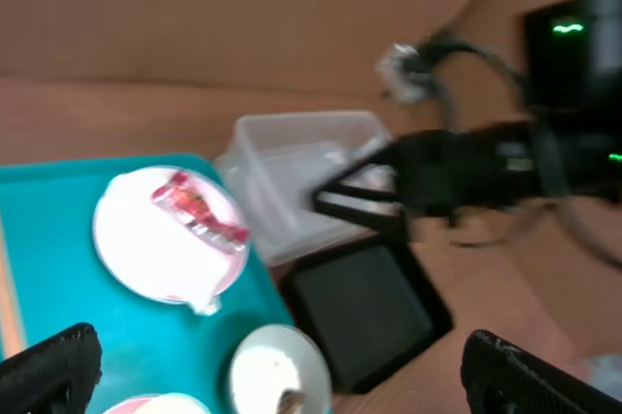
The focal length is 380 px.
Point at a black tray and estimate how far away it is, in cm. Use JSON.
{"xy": [369, 307], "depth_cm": 58.6}
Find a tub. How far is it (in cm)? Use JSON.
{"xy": [299, 174], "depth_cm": 65.9}
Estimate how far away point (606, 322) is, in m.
0.798
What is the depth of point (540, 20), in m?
0.227
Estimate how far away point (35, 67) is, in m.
0.491
